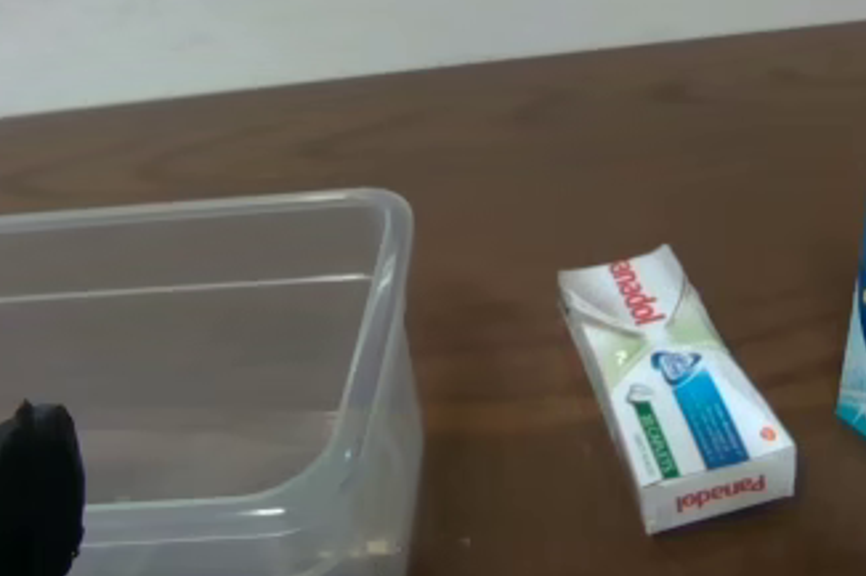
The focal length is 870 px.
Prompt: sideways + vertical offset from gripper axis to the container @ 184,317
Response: It's 12.0 cm left and 11.2 cm down.

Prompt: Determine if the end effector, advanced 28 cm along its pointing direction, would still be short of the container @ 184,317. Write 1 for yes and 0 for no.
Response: 0

